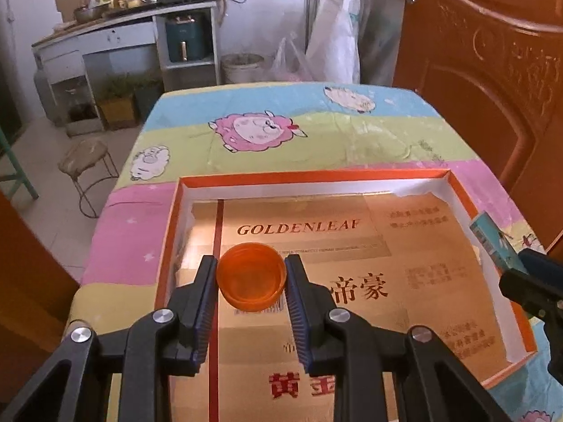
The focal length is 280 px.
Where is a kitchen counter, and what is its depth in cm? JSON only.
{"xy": [128, 19], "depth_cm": 117.0}
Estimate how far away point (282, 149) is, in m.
0.343
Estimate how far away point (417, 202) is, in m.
0.263
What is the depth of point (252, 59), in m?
1.730
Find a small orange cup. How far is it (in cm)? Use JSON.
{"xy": [252, 276], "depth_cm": 11.5}
